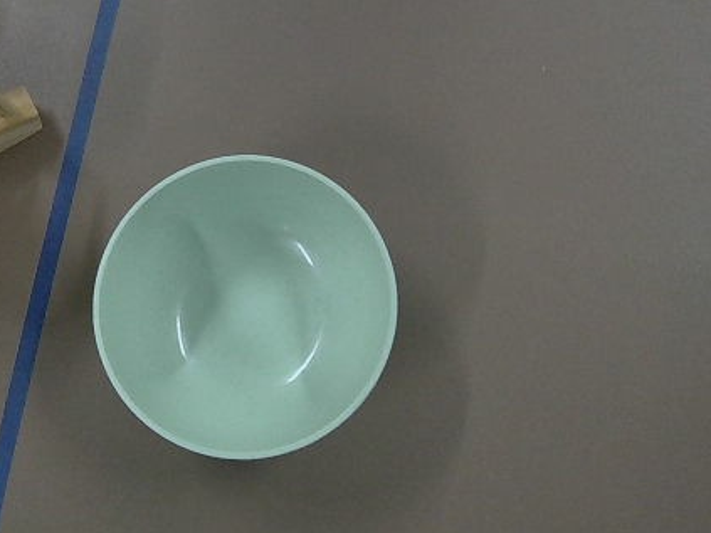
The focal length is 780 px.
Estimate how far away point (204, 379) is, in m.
0.380
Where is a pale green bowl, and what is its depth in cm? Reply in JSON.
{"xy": [244, 291], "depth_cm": 39.2}
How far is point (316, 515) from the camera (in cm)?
38.0
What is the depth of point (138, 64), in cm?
42.3
